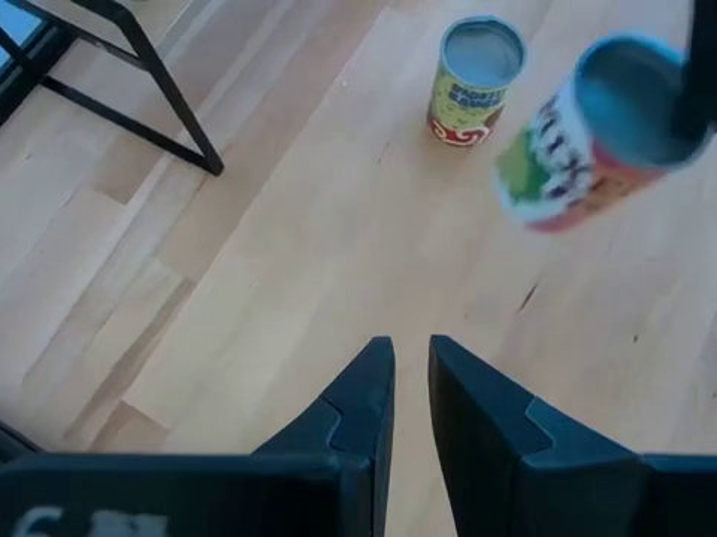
the surface at [311, 324] further from lens than the surface at [132, 45] Answer: yes
Give me the range from the camera to the surface at [514, 427]. Give it in centimeters. Answer: approx. 6.4 centimetres
From the camera's point of view, is the surface at [519, 38] more than 80 centimetres away? Answer: no
I want to know how far the surface at [26, 242] is from the camera. Give it in centimeters. Answer: approx. 40.5 centimetres
Along the viewing direction, how far away is the surface at [181, 303]? Give it in centimeters. Answer: approx. 39.0 centimetres
So how far away from us is the surface at [271, 379] in this picture? Give it in centimeters. Answer: approx. 37.3 centimetres
Estimate the distance that separates the surface at [26, 242] and the surface at [514, 427]. Give it in centimeters. Answer: approx. 45.6 centimetres
